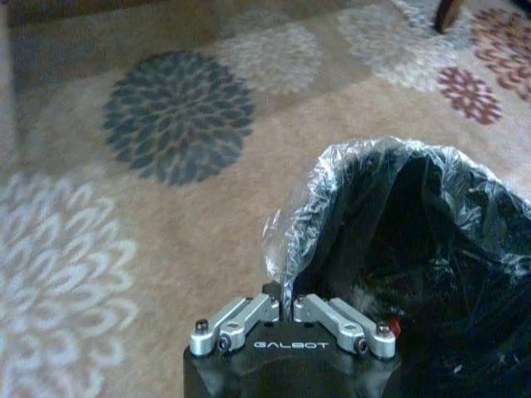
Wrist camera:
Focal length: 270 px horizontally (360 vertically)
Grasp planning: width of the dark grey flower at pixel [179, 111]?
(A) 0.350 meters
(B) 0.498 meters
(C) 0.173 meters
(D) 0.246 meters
A
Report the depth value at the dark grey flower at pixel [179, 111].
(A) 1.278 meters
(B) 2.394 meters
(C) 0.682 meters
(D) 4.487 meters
C
